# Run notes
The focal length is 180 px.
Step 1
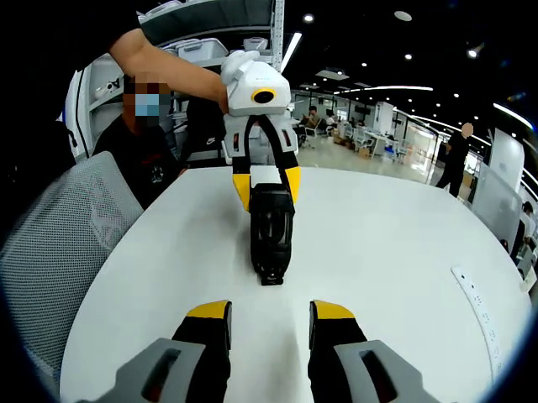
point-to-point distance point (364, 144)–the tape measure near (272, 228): 494 centimeters
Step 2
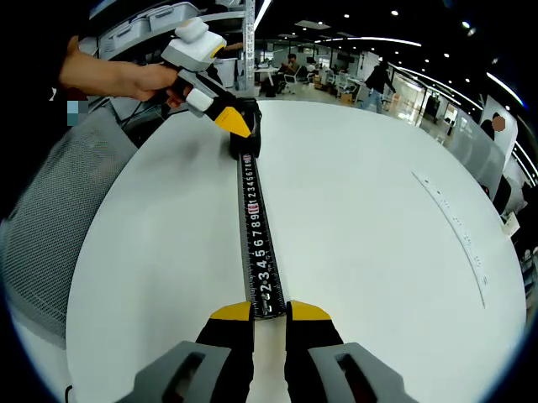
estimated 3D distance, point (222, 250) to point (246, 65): 102 centimeters
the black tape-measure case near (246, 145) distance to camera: 24 centimeters
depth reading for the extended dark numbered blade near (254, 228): 16 centimeters
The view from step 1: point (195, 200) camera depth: 34 centimeters
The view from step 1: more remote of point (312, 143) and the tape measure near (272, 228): point (312, 143)
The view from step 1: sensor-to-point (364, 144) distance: 401 centimeters
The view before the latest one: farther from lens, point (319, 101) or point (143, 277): point (319, 101)
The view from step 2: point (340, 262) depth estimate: 15 centimeters
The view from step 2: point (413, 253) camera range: 16 centimeters
